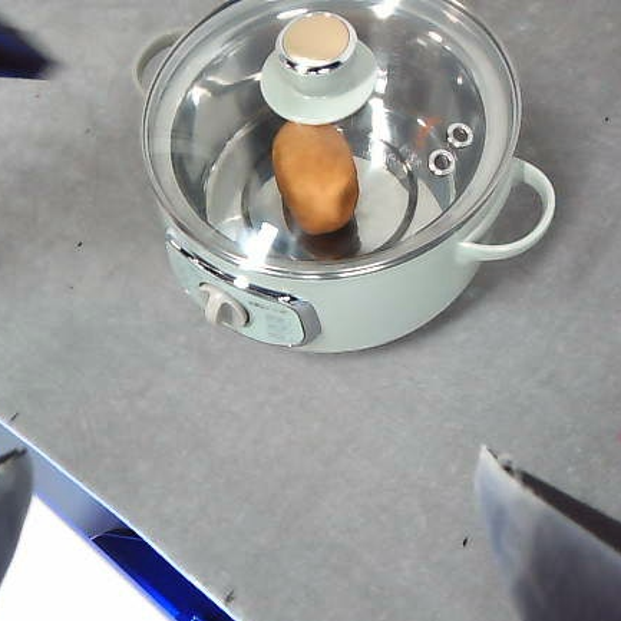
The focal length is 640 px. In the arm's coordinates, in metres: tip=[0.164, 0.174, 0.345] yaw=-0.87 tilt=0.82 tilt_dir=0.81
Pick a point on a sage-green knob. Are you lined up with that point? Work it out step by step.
Sage-green knob: pixel (314, 59)
Spot straight below the gripper: (318, 594)
Offset right in the image: about 0.012 m
Offset up in the image: about 0.264 m
Image right, in the arm's axes = (cos(yaw), sin(yaw)) = (cos(-0.87), sin(-0.87)) = (0.645, -0.764)
Image up, in the arm's axes = (-sin(yaw), cos(yaw)) = (0.764, 0.645)
Move = offset right * image right + offset up * image up = 0.012 * (0.645, -0.764) + 0.264 * (0.764, 0.645) = (0.209, 0.161) m
New position = tip + move = (0.164, 0.174) + (0.209, 0.161) = (0.373, 0.335) m
Distance to move = sqrt(0.209^2 + 0.161^2) = 0.264 m
Lined up (within 0.02 m)? 0.264 >= 0.02, so no
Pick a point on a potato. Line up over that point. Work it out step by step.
Potato: pixel (314, 175)
Spot straight below the gripper: (318, 594)
Offset right in the image: about 0.008 m
Offset up in the image: about 0.255 m
Image right, in the arm's axes = (cos(yaw), sin(yaw)) = (cos(-0.87), sin(-0.87)) = (0.645, -0.764)
Image up, in the arm's axes = (-sin(yaw), cos(yaw)) = (0.764, 0.645)
Move = offset right * image right + offset up * image up = 0.008 * (0.645, -0.764) + 0.255 * (0.764, 0.645) = (0.200, 0.158) m
New position = tip + move = (0.164, 0.174) + (0.200, 0.158) = (0.364, 0.332) m
Distance to move = sqrt(0.200^2 + 0.158^2) = 0.255 m
Already lined up (within 0.02 m)? 0.255 >= 0.02, so no
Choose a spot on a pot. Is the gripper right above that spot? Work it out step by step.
Pot: pixel (373, 310)
Spot straight below the gripper: (318, 594)
Offset right in the image: about 0.043 m
Offset up in the image: about 0.164 m
Image right, in the arm's axes = (cos(yaw), sin(yaw)) = (cos(-0.87), sin(-0.87)) = (0.645, -0.764)
Image up, in the arm's axes = (-sin(yaw), cos(yaw)) = (0.764, 0.645)
Move = offset right * image right + offset up * image up = 0.043 * (0.645, -0.764) + 0.164 * (0.764, 0.645) = (0.153, 0.073) m
New position = tip + move = (0.164, 0.174) + (0.153, 0.073) = (0.317, 0.247) m
Distance to move = sqrt(0.153^2 + 0.073^2) = 0.170 m
Lined up (within 0.02 m)? 0.170 >= 0.02, so no
